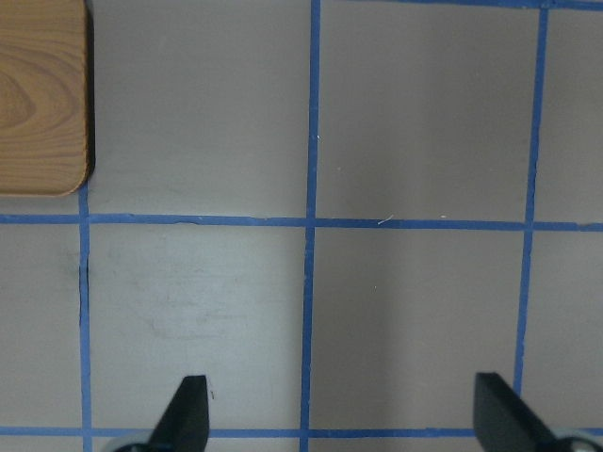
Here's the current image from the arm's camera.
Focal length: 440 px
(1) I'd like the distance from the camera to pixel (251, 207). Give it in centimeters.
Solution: 46.9 cm.
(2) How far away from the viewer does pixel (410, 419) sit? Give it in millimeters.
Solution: 495 mm.
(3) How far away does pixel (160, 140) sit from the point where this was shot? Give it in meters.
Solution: 0.460 m.
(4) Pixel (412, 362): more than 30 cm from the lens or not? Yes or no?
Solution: Yes.
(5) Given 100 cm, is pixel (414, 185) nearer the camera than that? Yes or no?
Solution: Yes.
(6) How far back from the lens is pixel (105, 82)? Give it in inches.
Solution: 17.9 in.
